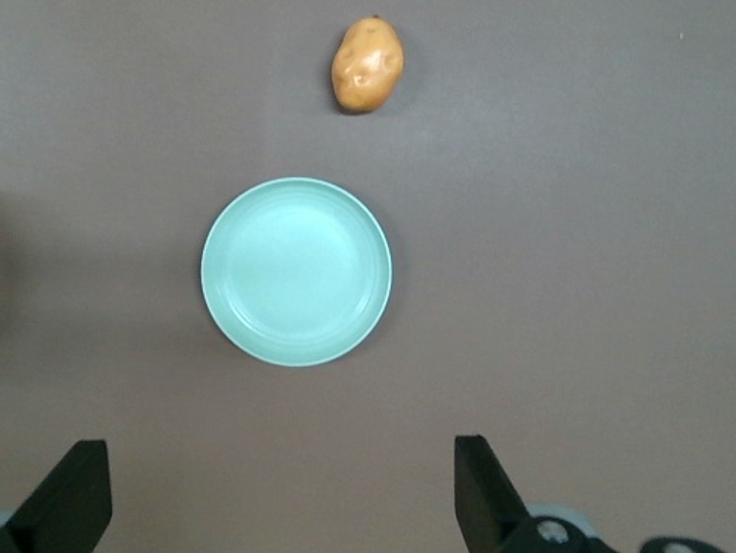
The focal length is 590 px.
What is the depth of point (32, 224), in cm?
62.2
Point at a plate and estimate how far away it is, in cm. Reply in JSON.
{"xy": [296, 264], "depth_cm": 62.0}
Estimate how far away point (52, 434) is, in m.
0.644
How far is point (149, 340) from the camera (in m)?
0.635
